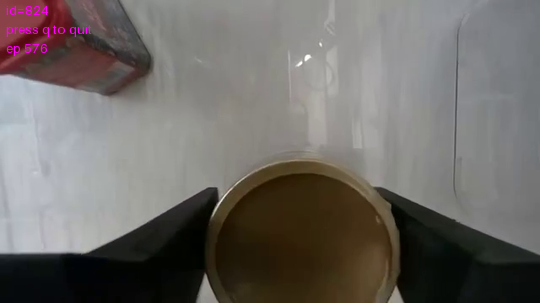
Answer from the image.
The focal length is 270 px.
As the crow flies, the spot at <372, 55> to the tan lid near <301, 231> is 14.6 centimetres.
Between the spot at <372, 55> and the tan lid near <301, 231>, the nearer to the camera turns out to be the tan lid near <301, 231>.
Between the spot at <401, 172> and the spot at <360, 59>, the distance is 8.3 centimetres.
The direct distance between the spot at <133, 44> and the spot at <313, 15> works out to 11.9 centimetres.
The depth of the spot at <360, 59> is 18.3 centimetres.
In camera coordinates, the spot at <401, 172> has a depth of 18.8 centimetres.
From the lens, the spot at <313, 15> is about 18.3 centimetres away.
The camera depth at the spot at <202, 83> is 19.0 centimetres.
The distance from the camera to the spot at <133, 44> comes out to 17.4 centimetres.
